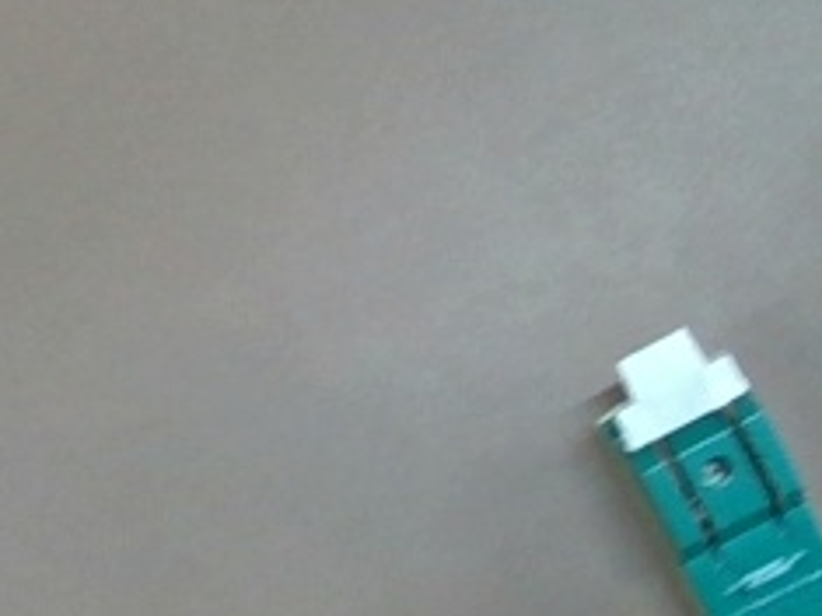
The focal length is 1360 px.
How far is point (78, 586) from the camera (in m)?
0.497
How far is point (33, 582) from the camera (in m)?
0.500
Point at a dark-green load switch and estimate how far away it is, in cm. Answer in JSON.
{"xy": [694, 439], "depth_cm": 41.5}
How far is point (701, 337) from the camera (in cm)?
45.5
